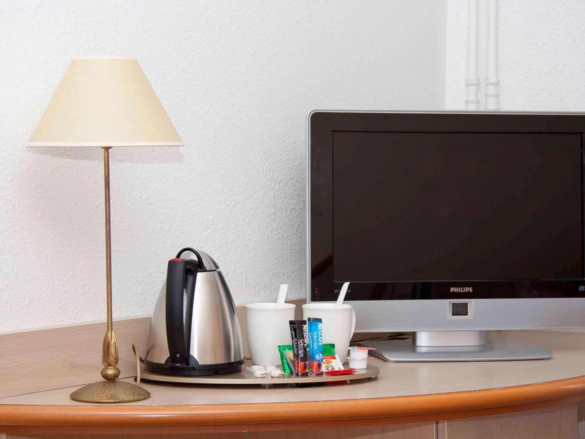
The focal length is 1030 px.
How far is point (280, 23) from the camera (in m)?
2.11
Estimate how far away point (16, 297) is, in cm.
165.8
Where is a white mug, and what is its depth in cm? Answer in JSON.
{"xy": [268, 330], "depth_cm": 179.9}
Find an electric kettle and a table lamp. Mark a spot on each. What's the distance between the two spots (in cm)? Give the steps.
Electric kettle: at (195, 322), depth ~ 167.9 cm
Table lamp: at (106, 124), depth ~ 151.1 cm
Offset in the image plane ~ 32.7 cm
Depth offset = 167.9 - 151.1 = 16.8 cm
Total distance = sqrt(offset in the image plane**2 + depth offset**2) = sqrt(32.7**2 + 16.8**2) = 36.8 cm
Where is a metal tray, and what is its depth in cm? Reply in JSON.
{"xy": [262, 383], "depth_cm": 164.3}
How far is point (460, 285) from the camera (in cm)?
199.5
